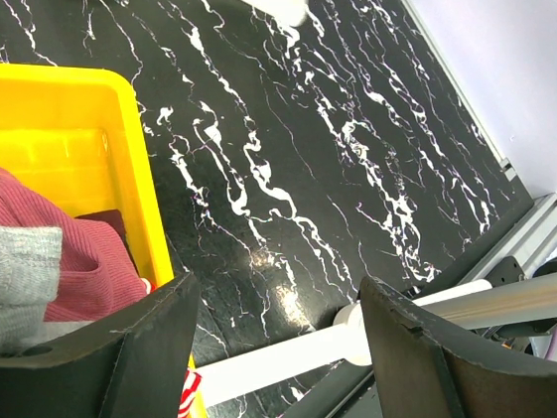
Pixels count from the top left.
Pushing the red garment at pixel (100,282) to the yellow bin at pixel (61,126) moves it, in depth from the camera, farther
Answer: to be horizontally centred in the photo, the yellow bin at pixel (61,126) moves right.
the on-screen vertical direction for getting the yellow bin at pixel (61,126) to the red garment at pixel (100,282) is down
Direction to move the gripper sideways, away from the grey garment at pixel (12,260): right.
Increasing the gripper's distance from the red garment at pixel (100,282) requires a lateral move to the right.
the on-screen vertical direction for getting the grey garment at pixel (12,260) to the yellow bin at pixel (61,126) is up
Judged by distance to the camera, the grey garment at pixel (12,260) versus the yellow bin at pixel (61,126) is closer.
